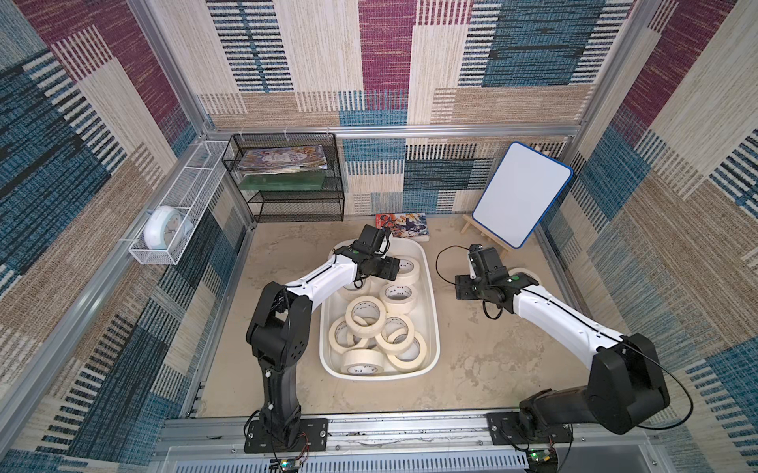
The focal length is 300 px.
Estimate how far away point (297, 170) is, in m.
0.83
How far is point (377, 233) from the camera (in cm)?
76.7
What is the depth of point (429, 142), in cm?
103.0
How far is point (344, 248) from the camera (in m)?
0.72
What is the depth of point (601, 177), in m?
0.91
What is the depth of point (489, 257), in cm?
68.5
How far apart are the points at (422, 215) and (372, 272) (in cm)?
50.0
